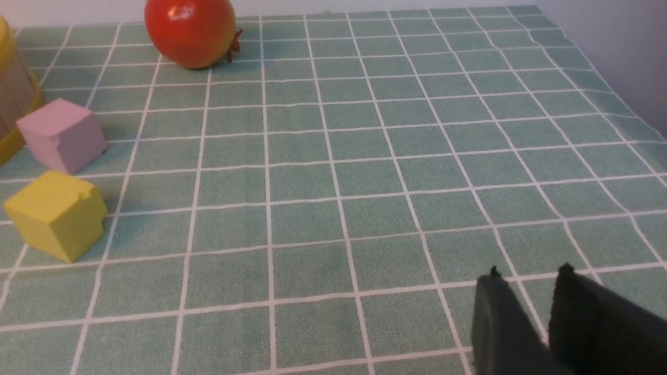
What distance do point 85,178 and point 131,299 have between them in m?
0.115

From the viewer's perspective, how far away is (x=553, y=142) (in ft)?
1.255

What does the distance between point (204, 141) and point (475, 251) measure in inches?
8.52

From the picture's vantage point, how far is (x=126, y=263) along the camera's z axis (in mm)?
280

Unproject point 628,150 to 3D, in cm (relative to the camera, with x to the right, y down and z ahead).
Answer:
(23.4, -3.3, 37.7)

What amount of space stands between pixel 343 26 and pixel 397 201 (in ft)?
0.898

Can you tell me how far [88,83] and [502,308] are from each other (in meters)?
0.427

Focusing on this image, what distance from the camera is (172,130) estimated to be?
37.5 cm

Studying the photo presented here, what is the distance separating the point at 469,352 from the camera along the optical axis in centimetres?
24.7

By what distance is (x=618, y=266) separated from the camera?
0.291 meters

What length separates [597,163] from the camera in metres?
0.364

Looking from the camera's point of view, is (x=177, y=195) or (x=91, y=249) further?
(x=177, y=195)

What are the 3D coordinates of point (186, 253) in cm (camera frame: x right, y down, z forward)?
(-9.0, 3.7, 28.7)

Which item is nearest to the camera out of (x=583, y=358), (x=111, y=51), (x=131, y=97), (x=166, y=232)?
(x=583, y=358)

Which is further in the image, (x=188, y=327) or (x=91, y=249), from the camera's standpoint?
(x=91, y=249)

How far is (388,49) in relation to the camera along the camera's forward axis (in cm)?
48.8

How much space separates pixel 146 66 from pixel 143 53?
0.026m

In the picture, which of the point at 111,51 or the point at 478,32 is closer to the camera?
the point at 111,51

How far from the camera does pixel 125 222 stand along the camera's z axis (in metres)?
0.304

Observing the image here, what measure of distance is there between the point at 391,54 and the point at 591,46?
27.4 centimetres

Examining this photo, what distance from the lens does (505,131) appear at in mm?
391

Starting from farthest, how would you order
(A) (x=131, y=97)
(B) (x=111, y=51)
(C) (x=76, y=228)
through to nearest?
(B) (x=111, y=51) → (A) (x=131, y=97) → (C) (x=76, y=228)

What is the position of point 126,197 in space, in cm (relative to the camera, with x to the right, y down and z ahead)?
(-14.0, 0.3, 32.0)
